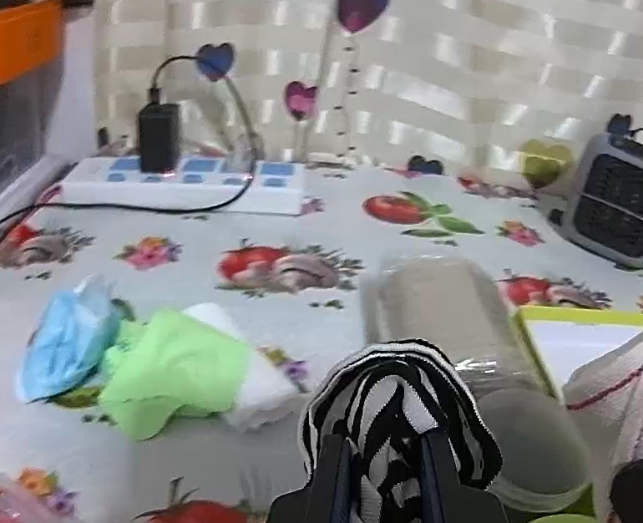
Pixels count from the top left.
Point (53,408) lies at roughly 27.9 centimeters from the camera.
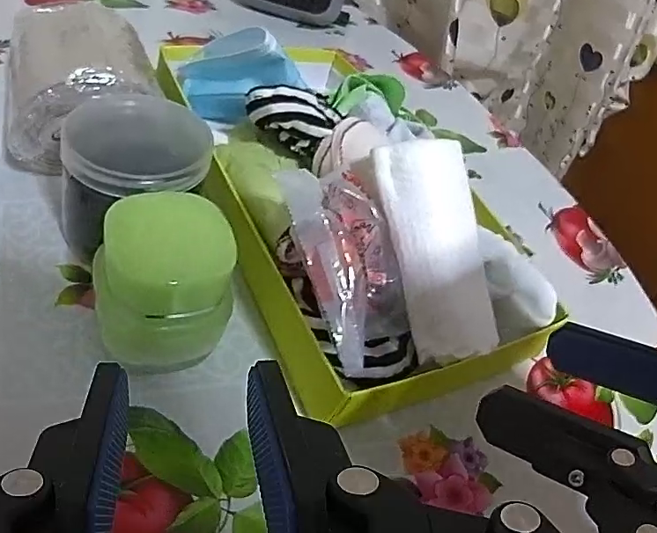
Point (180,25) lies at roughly 45.9 centimeters from the camera.
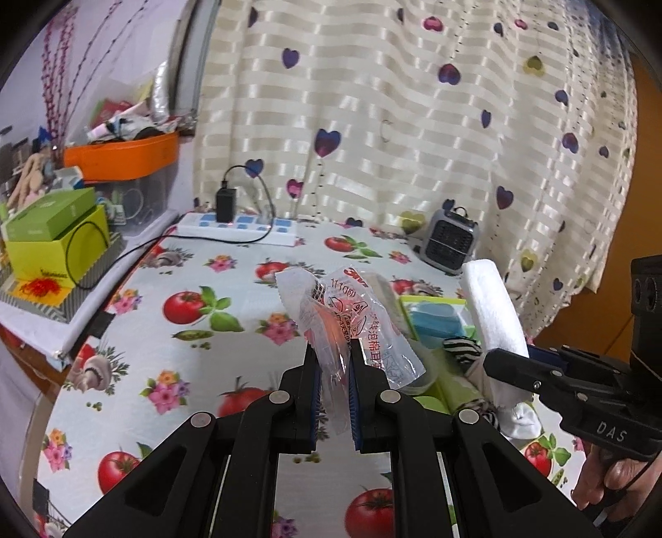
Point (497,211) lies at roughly 58.8 centimeters from the camera.
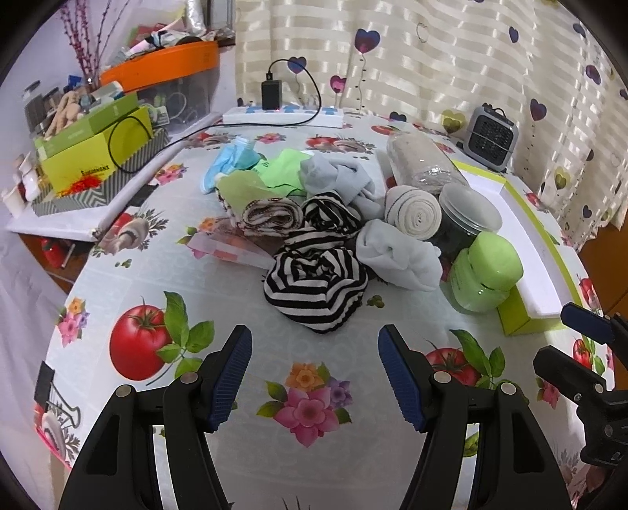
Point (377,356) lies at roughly 16.0 centimeters from the camera.
